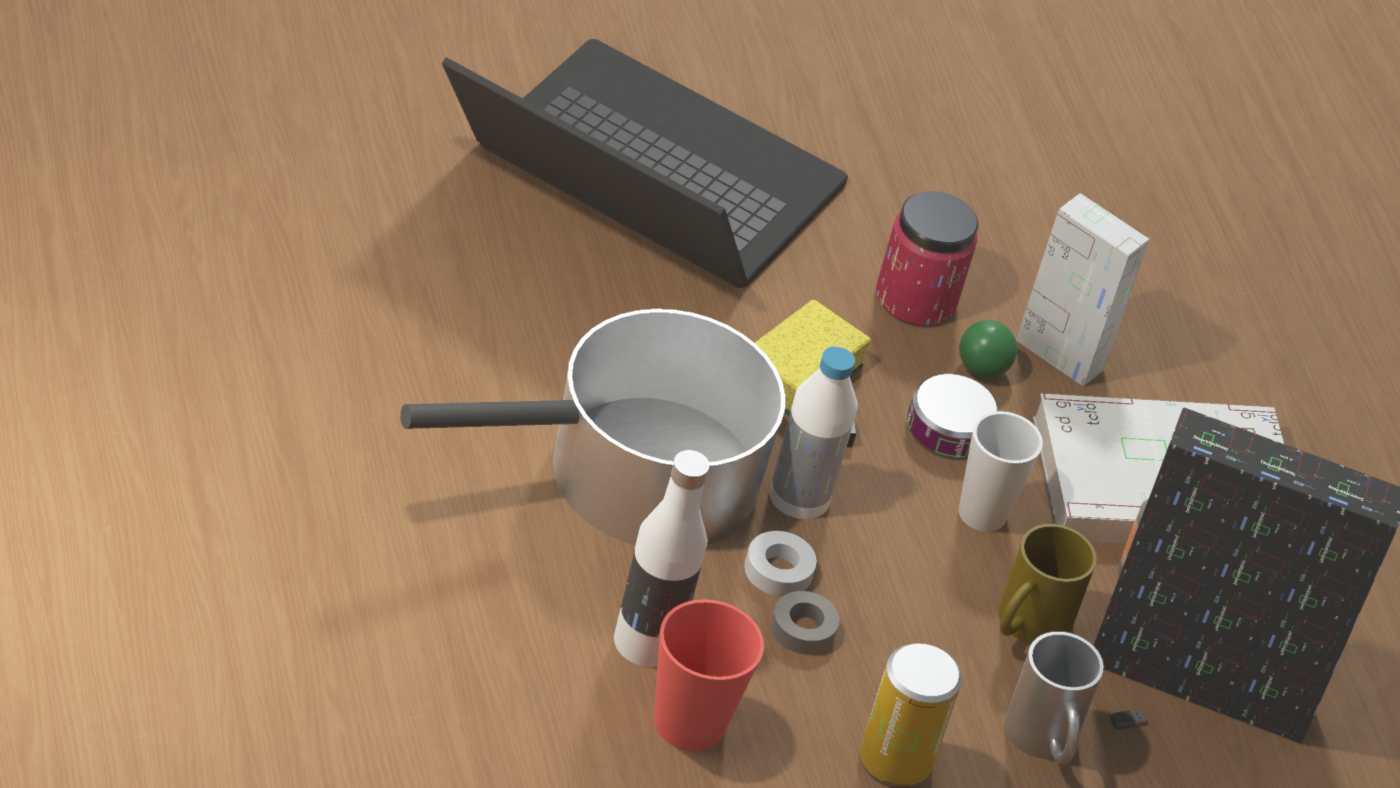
Prompt: At what distance from the camera does the bottle at (664,562) appear?
Response: 3.25 meters

Prompt: How far is pixel (366,308) from where the picture was taken?
Response: 3.61 meters

Prompt: What's the camera's distance to the cup at (997,468)?
Response: 3.47 meters

Prompt: What's the 3D distance the cup at (997,468) to pixel (1085,344)?
Response: 0.26 meters

Prompt: Give the depth of the ball at (988,348) relative to the camera.
Response: 3.65 meters

Prompt: Let me know the depth of pixel (727,480).
Response: 3.40 meters

Prompt: Compare the depth of pixel (688,485) and pixel (1157,31); which is closer to the camera?
Response: pixel (688,485)

